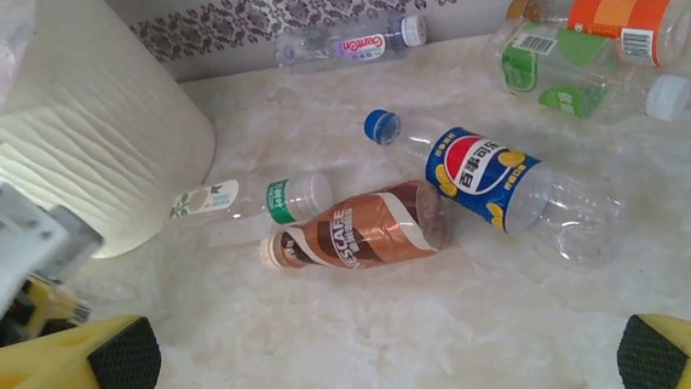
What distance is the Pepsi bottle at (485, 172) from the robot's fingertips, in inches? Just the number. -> 10.0
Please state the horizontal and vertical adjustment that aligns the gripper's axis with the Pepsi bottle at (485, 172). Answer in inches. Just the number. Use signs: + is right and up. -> (2.7, -3.2)
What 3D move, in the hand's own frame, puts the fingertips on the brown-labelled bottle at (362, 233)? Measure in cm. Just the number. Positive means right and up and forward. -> (-1.8, -12.9, 22.4)
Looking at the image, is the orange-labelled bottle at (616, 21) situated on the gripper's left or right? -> right
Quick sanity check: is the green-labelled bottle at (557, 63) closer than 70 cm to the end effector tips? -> Yes.
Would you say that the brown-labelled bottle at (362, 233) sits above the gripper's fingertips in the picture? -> Yes.
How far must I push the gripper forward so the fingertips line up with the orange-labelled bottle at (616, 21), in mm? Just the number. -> 318
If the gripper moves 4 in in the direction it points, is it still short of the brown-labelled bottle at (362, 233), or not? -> Yes.
